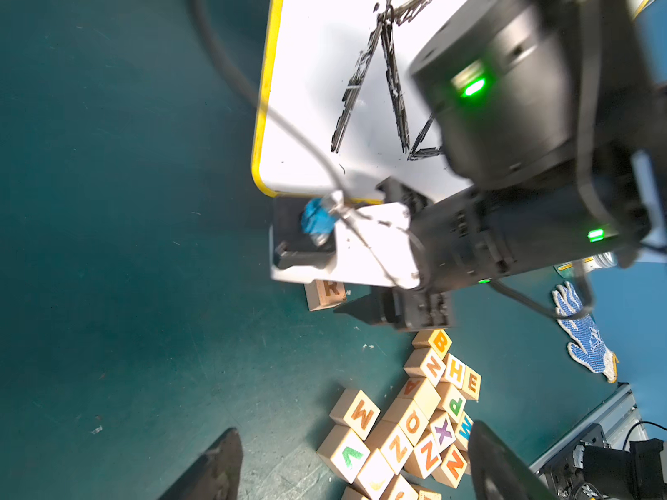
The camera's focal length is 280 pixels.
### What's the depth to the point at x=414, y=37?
20.4cm

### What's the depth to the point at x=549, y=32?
9.3cm

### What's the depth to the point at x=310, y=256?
13.6cm

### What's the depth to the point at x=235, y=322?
24.9cm

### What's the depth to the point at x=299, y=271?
13.8cm

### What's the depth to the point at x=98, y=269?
22.0cm

